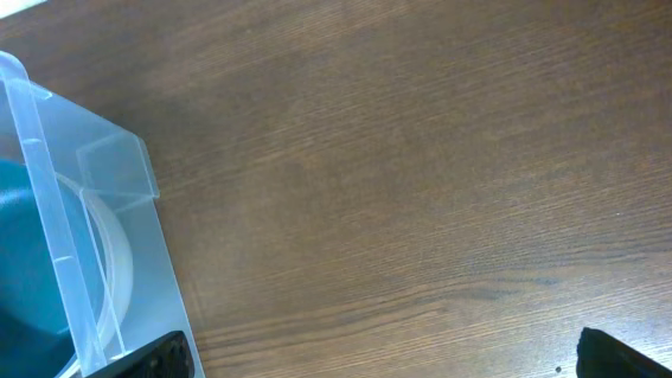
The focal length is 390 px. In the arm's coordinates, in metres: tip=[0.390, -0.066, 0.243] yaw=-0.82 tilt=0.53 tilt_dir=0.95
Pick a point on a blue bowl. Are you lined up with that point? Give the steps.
Blue bowl: pixel (36, 337)
Where the gripper would land: (410, 276)
Offset right in the picture: about -0.349 m
Offset up in the picture: about -0.060 m
Picture right, in the arm's axes = (cos(yaw), sin(yaw)) = (cos(-0.82), sin(-0.82)) = (0.682, -0.731)
Picture up, in the arm's axes = (-sin(yaw), cos(yaw)) = (0.731, 0.682)
Move = offset right * picture right + offset up * picture up = -0.349 * (0.682, -0.731) + (-0.060) * (0.731, 0.682) = (-0.282, 0.214) m
Target = tip + move = (0.390, -0.066) + (-0.282, 0.214) = (0.108, 0.148) m
Length of the move = sqrt((-0.282)^2 + 0.214^2) = 0.354 m
Lined up (within 0.02 m)? 0.354 >= 0.02, so no
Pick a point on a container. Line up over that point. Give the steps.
Container: pixel (83, 158)
Where the gripper would land: (410, 276)
Offset right in the picture: about -0.256 m
Offset up in the picture: about 0.095 m
Picture right, in the arm's axes = (cos(yaw), sin(yaw)) = (cos(-0.82), sin(-0.82)) = (0.682, -0.731)
Picture up, in the arm's axes = (-sin(yaw), cos(yaw)) = (0.731, 0.682)
Move = offset right * picture right + offset up * picture up = -0.256 * (0.682, -0.731) + 0.095 * (0.731, 0.682) = (-0.105, 0.252) m
Target = tip + move = (0.390, -0.066) + (-0.105, 0.252) = (0.285, 0.186) m
Length of the move = sqrt((-0.105)^2 + 0.252^2) = 0.273 m
Lined up already (within 0.02 m)? 0.273 >= 0.02, so no
